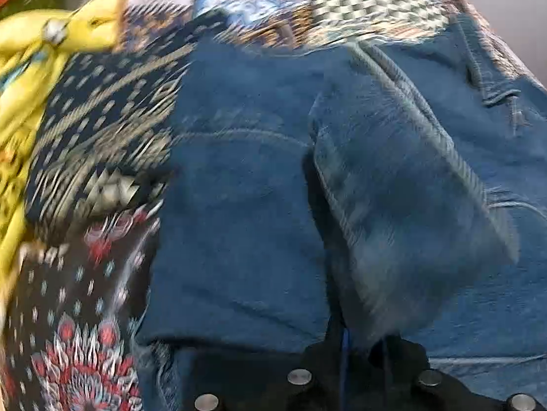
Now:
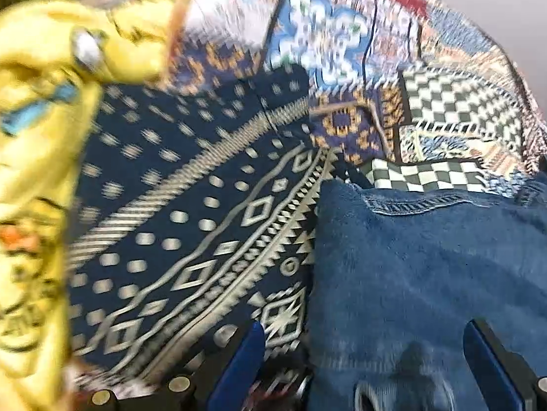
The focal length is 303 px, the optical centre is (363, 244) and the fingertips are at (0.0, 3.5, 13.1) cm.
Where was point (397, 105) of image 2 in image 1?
[308, 17]
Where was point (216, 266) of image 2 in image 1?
[126, 124]
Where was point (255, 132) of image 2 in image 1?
[180, 53]
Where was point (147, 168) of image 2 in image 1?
[93, 87]
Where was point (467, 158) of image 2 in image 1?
[368, 32]
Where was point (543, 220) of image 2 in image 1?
[448, 56]
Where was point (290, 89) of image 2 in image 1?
[214, 26]
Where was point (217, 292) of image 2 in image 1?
[121, 137]
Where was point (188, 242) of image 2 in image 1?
[111, 118]
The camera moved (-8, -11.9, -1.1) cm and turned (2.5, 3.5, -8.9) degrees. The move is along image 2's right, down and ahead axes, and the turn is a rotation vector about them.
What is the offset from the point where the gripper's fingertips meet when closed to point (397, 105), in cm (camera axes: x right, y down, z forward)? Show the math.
Match in image 1: (308, 17)
Lens distortion: too large to triangulate
Depth ≈ 30.8 cm
Right of the camera ≈ 3.8 cm
Down from the camera ≈ -15.3 cm
Offset = (right, down, depth) - fingertips = (3.8, -15.3, 30.8) - (0.0, 3.5, 13.1) = (3.8, -18.8, 17.7) cm
If I closed now, would that point be between the fingertips? no
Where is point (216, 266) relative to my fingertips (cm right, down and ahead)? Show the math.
Match in image 1: (126, 124)
Lens distortion: too large to triangulate
Depth ≈ 16.1 cm
Right of the camera ≈ -8.5 cm
Down from the camera ≈ 1.3 cm
Offset = (right, down, depth) - fingertips = (-8.5, 1.3, 16.1) - (0.0, 3.5, 13.1) = (-8.5, -2.2, 3.0) cm
If I closed now, would that point be between the fingertips? no
